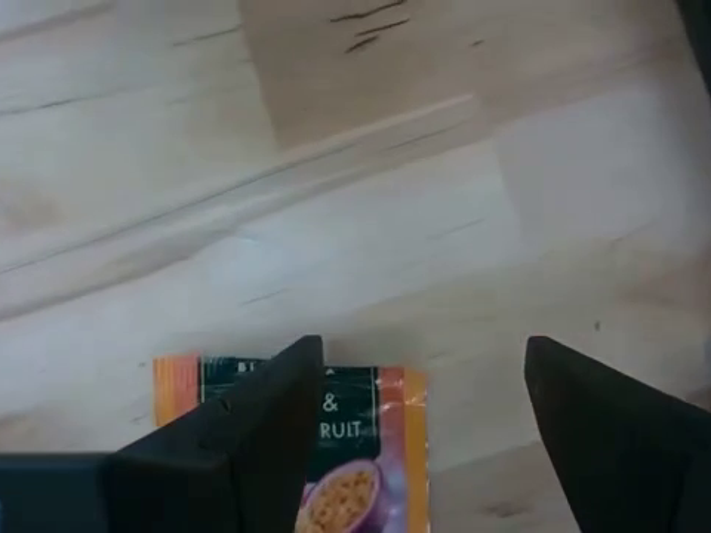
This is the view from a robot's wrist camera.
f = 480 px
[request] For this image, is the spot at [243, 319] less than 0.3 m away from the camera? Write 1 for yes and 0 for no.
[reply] 1
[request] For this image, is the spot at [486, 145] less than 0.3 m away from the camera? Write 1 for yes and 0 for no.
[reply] 1
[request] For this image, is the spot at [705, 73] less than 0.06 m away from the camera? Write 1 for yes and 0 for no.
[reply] 0
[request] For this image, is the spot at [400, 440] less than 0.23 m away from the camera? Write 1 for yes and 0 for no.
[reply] 1
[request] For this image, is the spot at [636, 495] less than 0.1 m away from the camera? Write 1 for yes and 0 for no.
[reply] 1
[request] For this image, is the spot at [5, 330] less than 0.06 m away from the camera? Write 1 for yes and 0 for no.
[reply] 0
